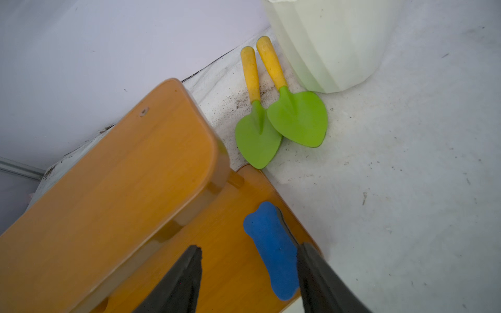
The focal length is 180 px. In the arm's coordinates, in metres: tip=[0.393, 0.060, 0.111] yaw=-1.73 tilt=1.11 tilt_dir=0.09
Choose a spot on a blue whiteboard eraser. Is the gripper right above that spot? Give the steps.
Blue whiteboard eraser: pixel (273, 249)
Spot straight below the gripper: (284, 262)
Error right in the picture ≈ -0.008 m
Error up in the picture ≈ 0.009 m
Picture right, in the arm's axes = (cos(yaw), sin(yaw)) = (cos(-1.73), sin(-1.73)) = (-0.159, -0.987)
Picture up, in the arm's axes = (-sin(yaw), cos(yaw)) = (0.987, -0.159)
Move = error right × picture right + error up × picture up = -0.008 × (-0.159, -0.987) + 0.009 × (0.987, -0.159) = (0.010, 0.006) m
Target = tip + move = (0.393, 0.060) + (0.010, 0.006) = (0.403, 0.066) m
Length of the move = √(0.010² + 0.006²) = 0.012 m
Lined up (within 0.02 m)? 0.012 < 0.02, so yes
